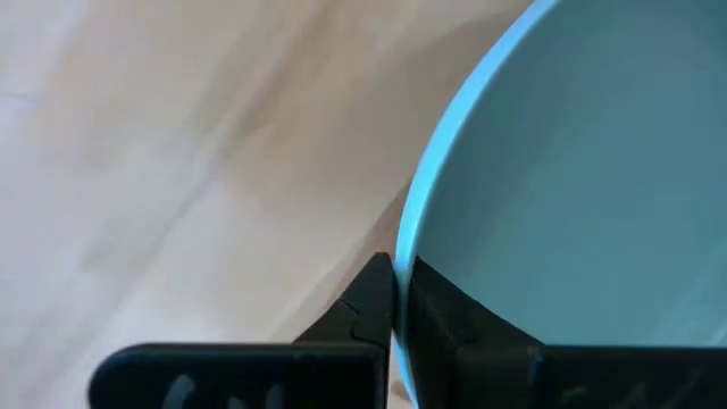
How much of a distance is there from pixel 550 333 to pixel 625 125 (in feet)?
0.264

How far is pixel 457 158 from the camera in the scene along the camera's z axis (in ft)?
0.340

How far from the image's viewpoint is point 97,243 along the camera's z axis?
0.154 m

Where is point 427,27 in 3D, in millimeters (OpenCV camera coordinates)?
(24, -69, 141)

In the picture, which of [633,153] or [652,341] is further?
[652,341]

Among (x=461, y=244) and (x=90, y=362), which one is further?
(x=90, y=362)

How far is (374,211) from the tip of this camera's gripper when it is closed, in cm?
5.5

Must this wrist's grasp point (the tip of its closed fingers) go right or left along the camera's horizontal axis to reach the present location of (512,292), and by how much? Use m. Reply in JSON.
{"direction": "right", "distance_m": 0.042}

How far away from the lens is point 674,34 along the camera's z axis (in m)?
0.113

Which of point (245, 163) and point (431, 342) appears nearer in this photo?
point (431, 342)

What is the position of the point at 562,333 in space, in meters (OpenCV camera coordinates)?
(0.078, 0.050, 0.144)

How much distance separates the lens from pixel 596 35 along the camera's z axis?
0.104 metres

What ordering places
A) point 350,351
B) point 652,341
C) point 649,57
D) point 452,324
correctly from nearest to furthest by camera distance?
1. point 350,351
2. point 452,324
3. point 649,57
4. point 652,341

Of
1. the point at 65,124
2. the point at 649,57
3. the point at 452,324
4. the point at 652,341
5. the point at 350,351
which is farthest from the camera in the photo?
the point at 652,341

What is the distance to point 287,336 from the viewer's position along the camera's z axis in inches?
6.94

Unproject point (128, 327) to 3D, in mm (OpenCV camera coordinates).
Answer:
(-109, 55, 167)

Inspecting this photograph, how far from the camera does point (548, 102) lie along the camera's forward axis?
109mm

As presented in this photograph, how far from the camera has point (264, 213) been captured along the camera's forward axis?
15.6 centimetres

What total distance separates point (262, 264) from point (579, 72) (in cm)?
13.9

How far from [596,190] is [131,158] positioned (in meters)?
0.177

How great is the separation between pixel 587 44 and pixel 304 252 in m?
0.127

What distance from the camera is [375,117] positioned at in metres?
0.149

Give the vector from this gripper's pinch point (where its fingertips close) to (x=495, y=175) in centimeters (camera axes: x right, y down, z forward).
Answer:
(3.0, -2.9, 0.3)

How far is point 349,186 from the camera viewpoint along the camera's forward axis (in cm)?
15.7

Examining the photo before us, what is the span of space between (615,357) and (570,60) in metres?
0.096

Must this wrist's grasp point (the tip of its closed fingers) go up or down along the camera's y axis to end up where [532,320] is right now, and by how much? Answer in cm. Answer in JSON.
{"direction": "down", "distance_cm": 2.3}

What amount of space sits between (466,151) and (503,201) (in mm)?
25
